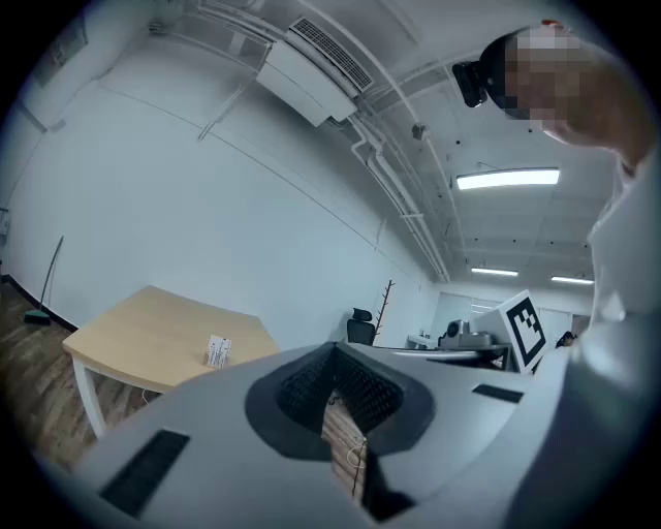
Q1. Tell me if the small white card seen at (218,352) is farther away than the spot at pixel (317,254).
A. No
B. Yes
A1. A. No

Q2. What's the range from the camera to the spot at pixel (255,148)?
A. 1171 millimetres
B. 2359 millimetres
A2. A. 1171 millimetres

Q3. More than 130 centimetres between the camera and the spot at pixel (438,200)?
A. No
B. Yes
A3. B. Yes

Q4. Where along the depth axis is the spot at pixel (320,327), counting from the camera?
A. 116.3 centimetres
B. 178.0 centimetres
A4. B. 178.0 centimetres

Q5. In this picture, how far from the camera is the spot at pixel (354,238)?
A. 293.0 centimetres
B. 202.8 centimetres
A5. B. 202.8 centimetres

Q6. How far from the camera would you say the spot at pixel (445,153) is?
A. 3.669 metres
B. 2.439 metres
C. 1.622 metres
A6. C. 1.622 metres

